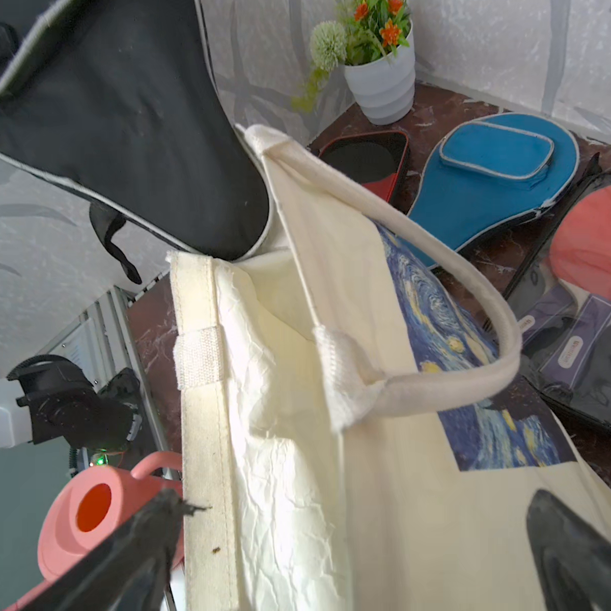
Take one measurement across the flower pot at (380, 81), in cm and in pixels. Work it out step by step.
Real size ≈ 10.3 cm
Edge pixels: (380, 59), (409, 110)
Size in the image = √((409 − 380)² + (110 − 59)²) = 59 px
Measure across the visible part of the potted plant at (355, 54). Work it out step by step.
Real size ≈ 17.1 cm
Edge pixels: (309, 46), (414, 66)
Size in the image = √((414 − 309)² + (66 − 46)²) = 107 px
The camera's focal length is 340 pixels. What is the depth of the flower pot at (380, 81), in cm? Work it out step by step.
Depth = focal length × real size ÷ size in the image = 340 × 10.3 ÷ 59 = 59.4 cm
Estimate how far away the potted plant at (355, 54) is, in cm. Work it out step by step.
Depth = focal length × real size ÷ size in the image = 340 × 17.1 ÷ 107 = 54.3 cm
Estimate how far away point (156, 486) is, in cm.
36.0
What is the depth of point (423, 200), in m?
0.486
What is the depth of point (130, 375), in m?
0.557
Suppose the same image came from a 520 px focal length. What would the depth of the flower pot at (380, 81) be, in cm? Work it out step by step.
Depth = focal length × real size ÷ size in the image = 520 × 10.3 ÷ 59 = 90.8 cm
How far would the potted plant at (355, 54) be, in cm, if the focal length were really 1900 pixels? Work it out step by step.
Depth = focal length × real size ÷ size in the image = 1900 × 17.1 ÷ 107 = 303.6 cm
